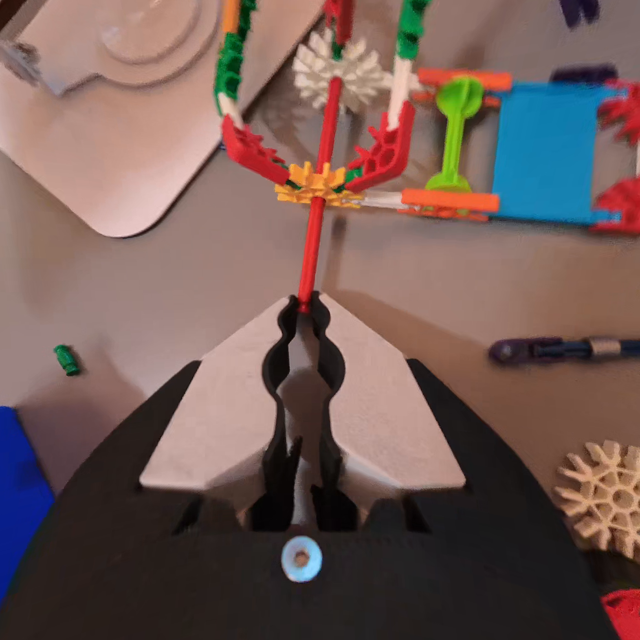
* **viewer distance to the surface at column 234, row 17 (centimetres):** 13.0
* **distance camera to the cream snowflake connector at column 620, row 498 (centimetres):** 12.4
* **measured distance the cream snowflake connector at column 620, row 498 to the blue panel at column 544, row 152 (centimetres):** 13.7
* **nearest pick (the small green connector at column 67, row 360, the blue rod at column 590, row 350):** blue rod
